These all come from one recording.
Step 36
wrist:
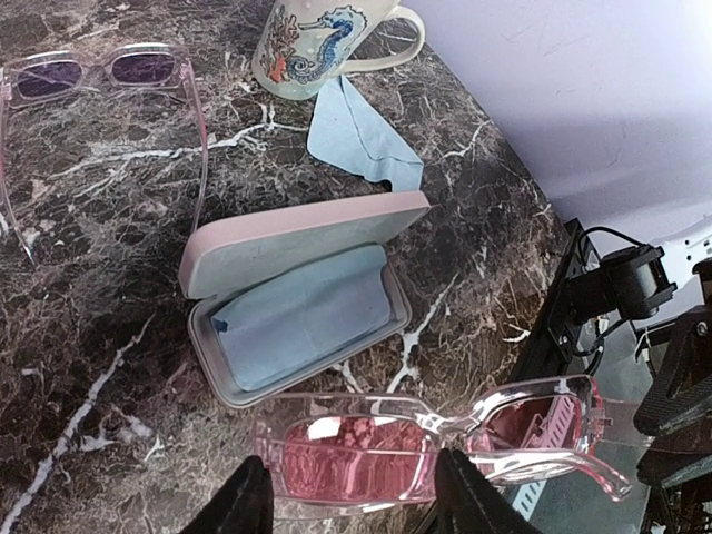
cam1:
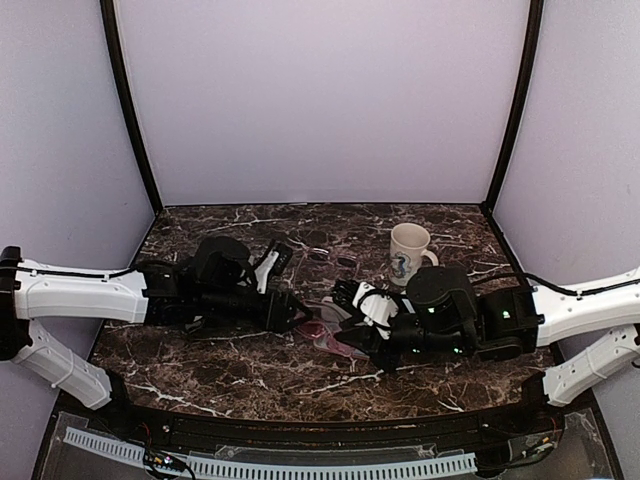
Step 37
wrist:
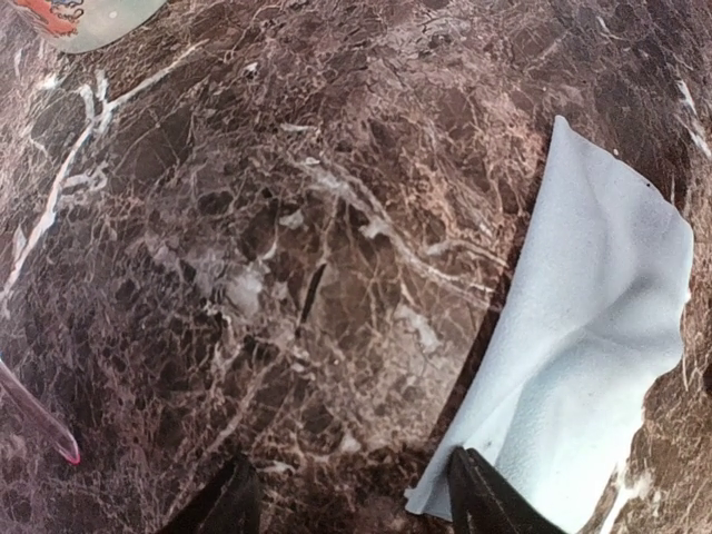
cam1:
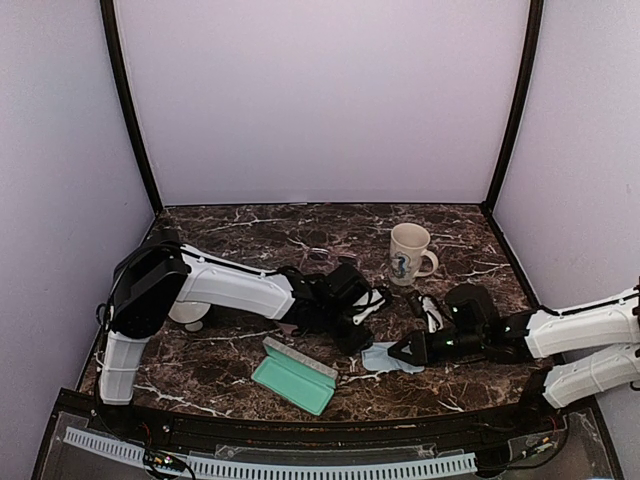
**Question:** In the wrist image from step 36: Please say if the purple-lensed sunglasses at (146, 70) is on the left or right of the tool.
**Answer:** Left.

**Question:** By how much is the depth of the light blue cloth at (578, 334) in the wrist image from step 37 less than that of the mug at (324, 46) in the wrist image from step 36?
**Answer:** 17.3 centimetres.

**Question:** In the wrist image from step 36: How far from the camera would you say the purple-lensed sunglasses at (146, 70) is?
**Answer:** 26.4 centimetres.

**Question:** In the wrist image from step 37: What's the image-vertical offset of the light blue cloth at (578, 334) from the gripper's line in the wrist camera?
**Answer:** Up by 2.7 centimetres.

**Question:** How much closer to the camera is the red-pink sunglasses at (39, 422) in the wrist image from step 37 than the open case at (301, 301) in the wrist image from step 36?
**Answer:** 15.8 centimetres.

